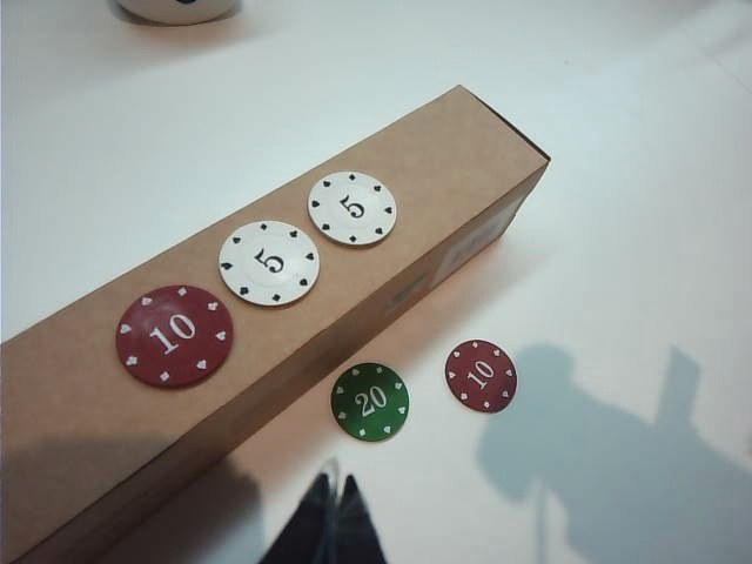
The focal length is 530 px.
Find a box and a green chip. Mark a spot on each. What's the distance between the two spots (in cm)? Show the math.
Box: pixel (100, 445), depth ≈ 17.1 cm
Green chip: pixel (369, 394), depth ≈ 26.3 cm
Difference in the image plane ≈ 8.3 cm
Depth difference = 26.3 − 17.1 = 9.2 cm
Total distance = √(difference in the image plane² + depth difference²) = √(8.3² + 9.2²) = 12.4 cm
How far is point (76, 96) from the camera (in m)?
0.31
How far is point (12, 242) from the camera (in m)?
0.26
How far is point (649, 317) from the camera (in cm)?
32.0
